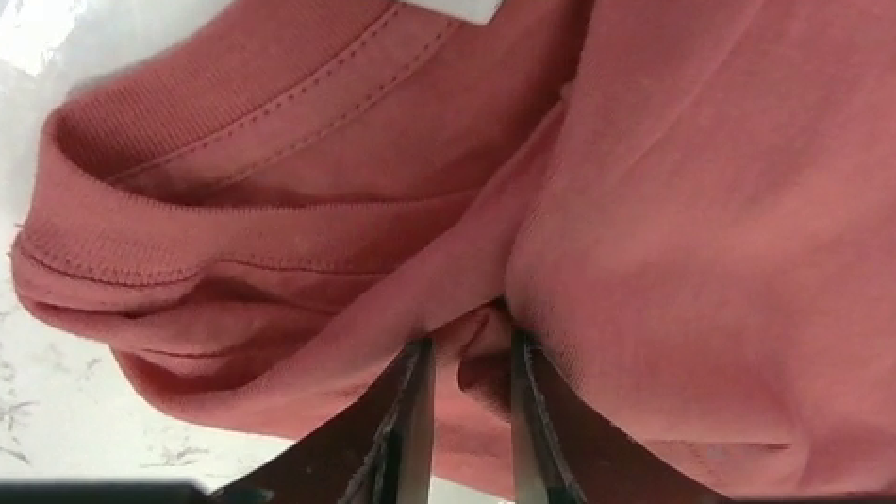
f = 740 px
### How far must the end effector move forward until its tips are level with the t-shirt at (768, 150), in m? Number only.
0.032

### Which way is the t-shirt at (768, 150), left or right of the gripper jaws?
right

